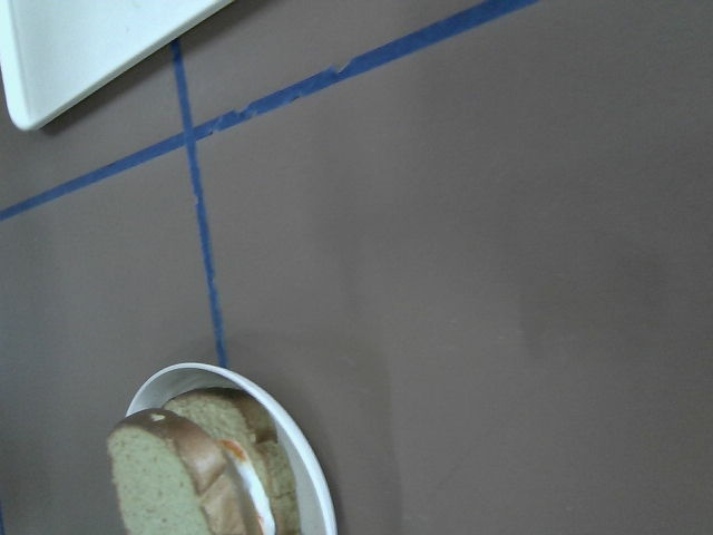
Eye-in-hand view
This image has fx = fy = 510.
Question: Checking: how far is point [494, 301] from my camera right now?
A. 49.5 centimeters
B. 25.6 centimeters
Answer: B. 25.6 centimeters

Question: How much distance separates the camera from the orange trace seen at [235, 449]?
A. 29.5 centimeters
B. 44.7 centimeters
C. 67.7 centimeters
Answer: A. 29.5 centimeters

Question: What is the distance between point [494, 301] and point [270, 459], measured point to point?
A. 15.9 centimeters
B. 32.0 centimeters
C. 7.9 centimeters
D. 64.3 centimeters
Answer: A. 15.9 centimeters

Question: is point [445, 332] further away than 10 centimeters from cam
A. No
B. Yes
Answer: B. Yes

